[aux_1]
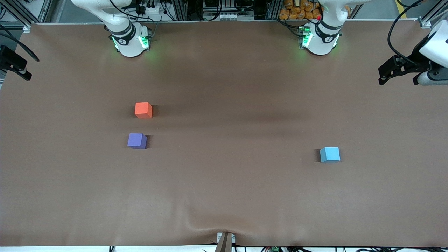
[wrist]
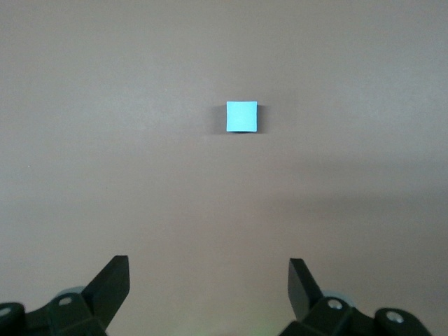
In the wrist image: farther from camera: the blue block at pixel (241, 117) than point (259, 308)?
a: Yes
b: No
b: No
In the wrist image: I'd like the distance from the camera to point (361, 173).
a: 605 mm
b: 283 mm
a: 605 mm
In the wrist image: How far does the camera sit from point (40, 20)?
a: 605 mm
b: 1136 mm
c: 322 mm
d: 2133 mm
a: 605 mm
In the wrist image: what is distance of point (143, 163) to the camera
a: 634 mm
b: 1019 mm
a: 634 mm
